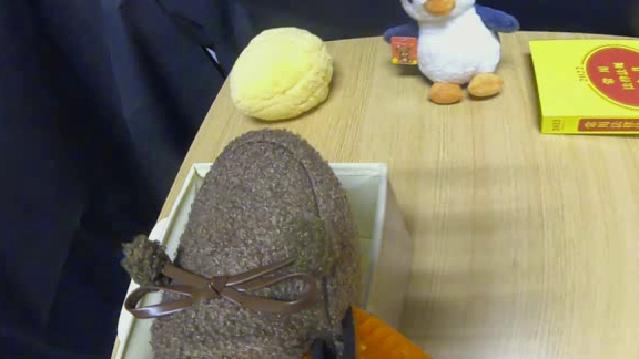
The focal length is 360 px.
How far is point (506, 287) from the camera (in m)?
0.34
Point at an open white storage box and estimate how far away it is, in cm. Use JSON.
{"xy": [384, 201], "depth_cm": 25.4}
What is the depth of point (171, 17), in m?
0.79
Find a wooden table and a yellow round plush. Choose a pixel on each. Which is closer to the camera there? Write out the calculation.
Wooden table: pixel (591, 273), depth ≈ 31.4 cm
Yellow round plush: pixel (281, 73), depth ≈ 50.3 cm
Depths: 31.4 < 50.3
Answer: wooden table
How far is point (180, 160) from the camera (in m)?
0.96
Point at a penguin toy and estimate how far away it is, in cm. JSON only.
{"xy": [454, 28], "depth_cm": 43.8}
